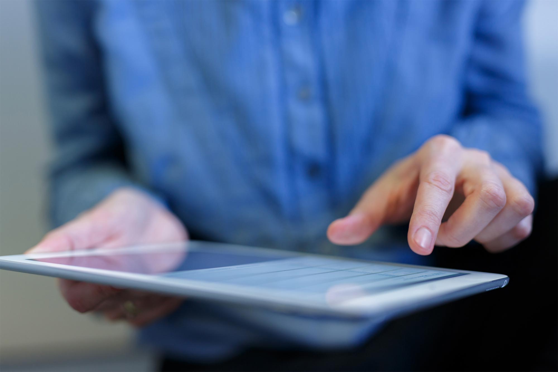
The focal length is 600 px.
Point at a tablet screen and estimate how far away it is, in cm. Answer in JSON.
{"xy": [266, 271], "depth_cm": 30.1}
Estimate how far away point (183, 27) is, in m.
0.438
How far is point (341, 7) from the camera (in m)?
0.403
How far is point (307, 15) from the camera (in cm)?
40.5
